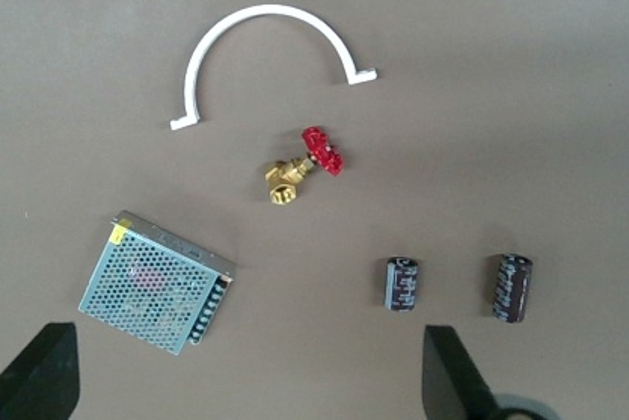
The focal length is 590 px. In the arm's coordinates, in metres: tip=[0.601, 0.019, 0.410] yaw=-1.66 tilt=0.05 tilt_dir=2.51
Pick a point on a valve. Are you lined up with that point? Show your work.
Valve: at (284, 176)
Going straight down, the gripper lands at: (287, 144)
Gap right in the image ≈ -0.003 m
Gap up in the image ≈ -0.026 m
Image right, in the arm's axes = (cos(yaw), sin(yaw)) = (cos(-1.66), sin(-1.66)) = (-0.089, -0.996)
Image up, in the arm's axes = (-sin(yaw), cos(yaw)) = (0.996, -0.089)
Move = gap right × image right + gap up × image up = -0.003 × (-0.089, -0.996) + (-0.026) × (0.996, -0.089) = (-0.026, 0.005) m
Target = tip + move = (0.601, 0.019) + (-0.026, 0.005) = (0.575, 0.024) m
Distance to move = √((-0.026)² + 0.005²) = 0.026 m
Lined up (within 0.02 m)? 0.026 ≥ 0.02, so no
